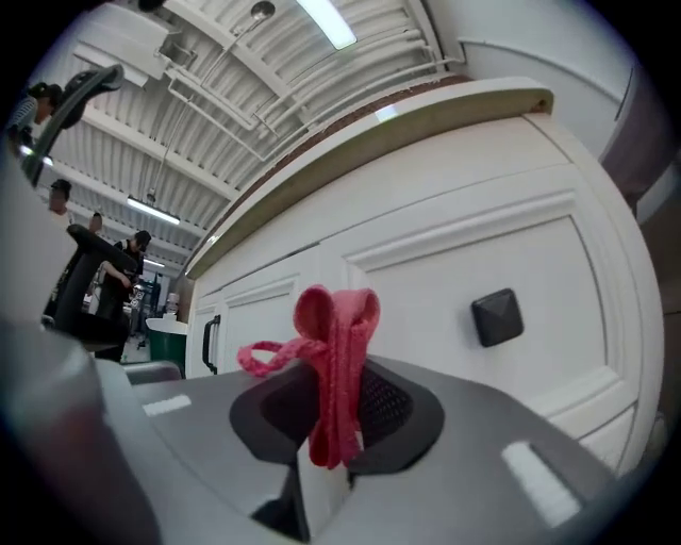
1. Find the distance between the surface at (245, 245) and the cloth near (334, 366). I need it in inches. Tell me briefly.
Approximately 12 inches.
2. Estimate the camera's range to the surface at (235, 320). I need it in inches. Tell me briefly.
10 inches.
3. I'm trying to figure out if the surface at (245, 245) or the surface at (314, 293) is closer to the camera. Which? Tell me briefly.
Looks like the surface at (314, 293).
4. camera to the surface at (289, 270) distance pls
I need it in inches. Tell me briefly.
That's 8 inches.
5. How far away does the cloth near (334, 366) sit from the point where this was shot, in inches? Tell me briefly.
About 3 inches.
6. quick q: the surface at (222, 215) under 56 inches from the cam? Reply YES or NO.
NO
